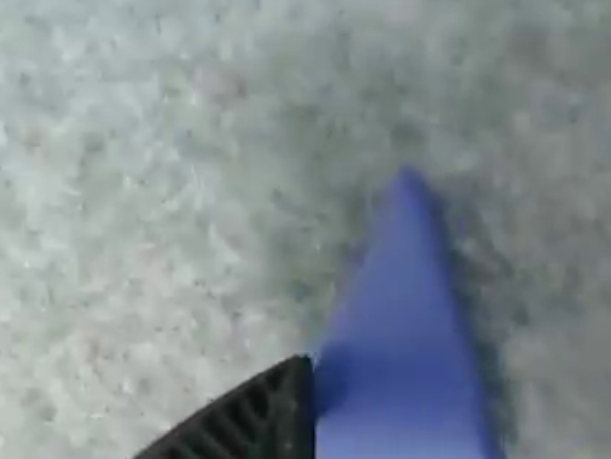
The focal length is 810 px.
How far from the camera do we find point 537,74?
0.370 ft

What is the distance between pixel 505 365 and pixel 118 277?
6.6 cm

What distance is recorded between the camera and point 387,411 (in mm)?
124

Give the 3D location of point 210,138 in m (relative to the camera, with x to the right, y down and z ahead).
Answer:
(-0.015, -0.014, 0.132)

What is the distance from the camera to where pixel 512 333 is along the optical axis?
0.12 meters

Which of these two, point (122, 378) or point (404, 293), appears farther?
point (122, 378)

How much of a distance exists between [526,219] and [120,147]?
6.7 centimetres

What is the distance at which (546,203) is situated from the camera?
0.11 m

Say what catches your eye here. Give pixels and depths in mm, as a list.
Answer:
- purple-blue triangle [404,367]: 123 mm

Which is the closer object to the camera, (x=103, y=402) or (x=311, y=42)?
(x=311, y=42)

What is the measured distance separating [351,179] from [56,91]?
0.173ft

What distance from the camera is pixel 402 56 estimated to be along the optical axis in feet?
0.39

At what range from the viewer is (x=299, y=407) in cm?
11.6

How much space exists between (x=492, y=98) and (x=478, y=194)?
1.4 centimetres

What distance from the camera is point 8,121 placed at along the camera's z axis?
0.14 metres

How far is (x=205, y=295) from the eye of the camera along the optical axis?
0.14 m

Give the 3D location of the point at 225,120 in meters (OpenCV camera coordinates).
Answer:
(-0.013, -0.017, 0.131)
